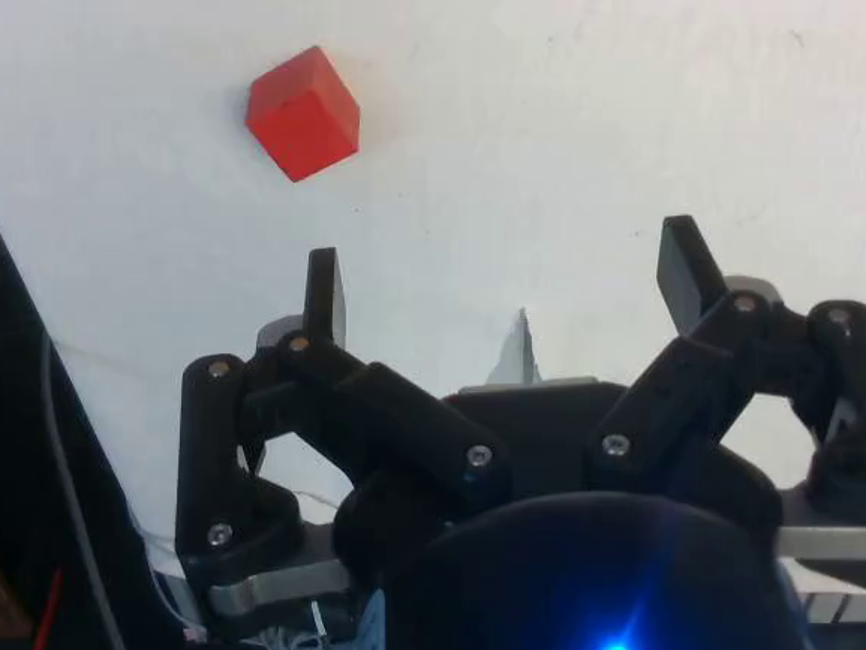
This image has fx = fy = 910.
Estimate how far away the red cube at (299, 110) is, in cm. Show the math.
True size ~ 6.8 cm
Endpoints: (275, 67), (330, 164)
Size in the image = sqrt((330 - 275)**2 + (164 - 67)**2) = 112 px
Depth = focal length * true size / size in the image = 910 * 6.8 / 112 = 55.2 cm
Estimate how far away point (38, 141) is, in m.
0.61
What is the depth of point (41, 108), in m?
0.59
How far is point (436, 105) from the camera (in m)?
0.58
